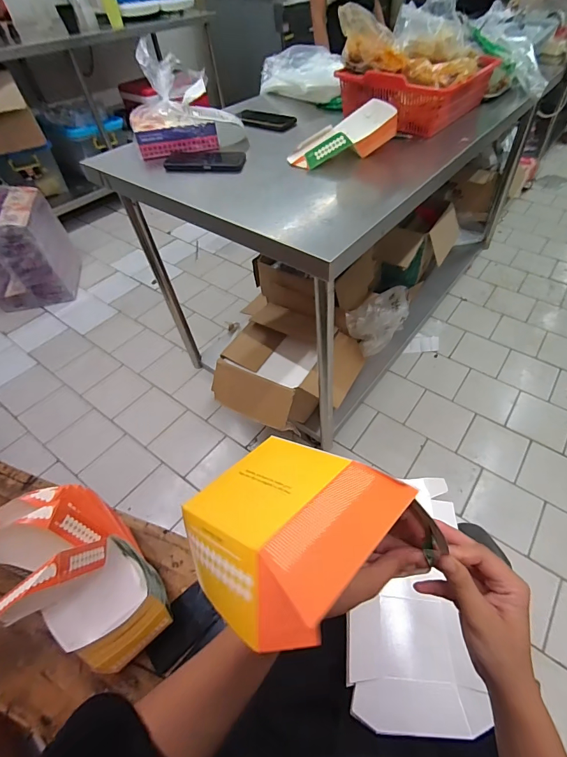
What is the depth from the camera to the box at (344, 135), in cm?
83.9
